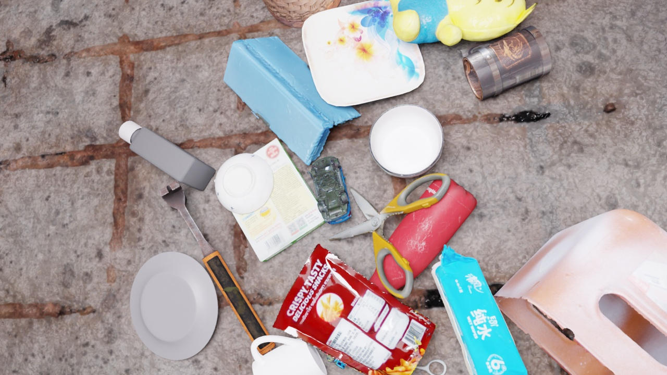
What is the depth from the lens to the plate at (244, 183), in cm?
79.2
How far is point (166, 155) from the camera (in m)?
0.806
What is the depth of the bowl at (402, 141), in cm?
75.9
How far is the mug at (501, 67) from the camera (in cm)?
75.9
